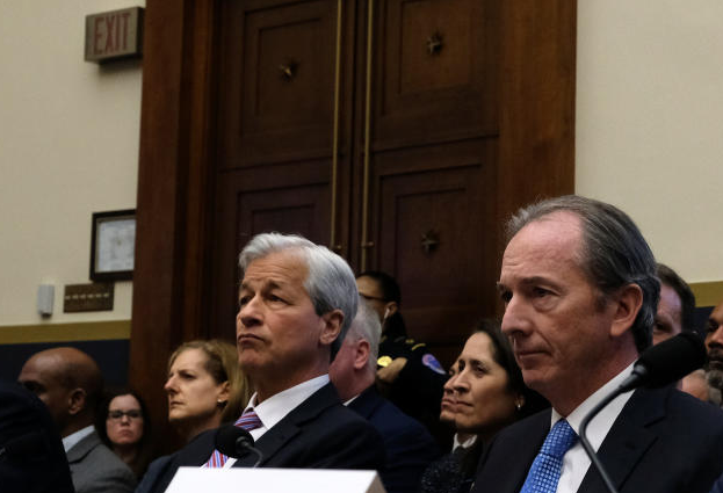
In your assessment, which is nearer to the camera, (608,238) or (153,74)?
(608,238)

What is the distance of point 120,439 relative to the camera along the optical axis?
575 centimetres

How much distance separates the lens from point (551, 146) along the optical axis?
212 inches

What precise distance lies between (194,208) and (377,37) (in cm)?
117

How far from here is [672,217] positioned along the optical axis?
5107 mm

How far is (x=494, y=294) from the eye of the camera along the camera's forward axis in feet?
18.2

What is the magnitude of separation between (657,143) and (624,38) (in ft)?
1.43

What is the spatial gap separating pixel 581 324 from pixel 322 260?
96cm

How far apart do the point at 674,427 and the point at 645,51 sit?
125 inches

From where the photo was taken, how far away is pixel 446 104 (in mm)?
5885

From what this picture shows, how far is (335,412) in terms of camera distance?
10.0 ft

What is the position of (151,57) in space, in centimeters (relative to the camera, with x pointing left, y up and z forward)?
(97, 87, 659)

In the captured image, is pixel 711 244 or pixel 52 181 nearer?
pixel 711 244

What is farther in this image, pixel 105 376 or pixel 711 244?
pixel 105 376

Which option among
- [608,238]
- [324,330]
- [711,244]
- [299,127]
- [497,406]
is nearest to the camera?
[608,238]

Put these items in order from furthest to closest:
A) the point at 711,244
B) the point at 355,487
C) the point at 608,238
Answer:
the point at 711,244 → the point at 608,238 → the point at 355,487

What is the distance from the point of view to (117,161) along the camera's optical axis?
6716 mm

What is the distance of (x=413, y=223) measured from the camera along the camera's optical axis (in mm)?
5942

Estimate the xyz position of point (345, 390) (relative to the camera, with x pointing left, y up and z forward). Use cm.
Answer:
(5, -43, 422)

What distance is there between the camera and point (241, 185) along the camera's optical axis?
6453mm

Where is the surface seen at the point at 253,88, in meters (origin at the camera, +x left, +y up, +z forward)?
(0.49, 0.72, 6.47)

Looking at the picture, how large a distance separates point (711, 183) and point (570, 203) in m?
2.65

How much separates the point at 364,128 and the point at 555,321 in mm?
3660
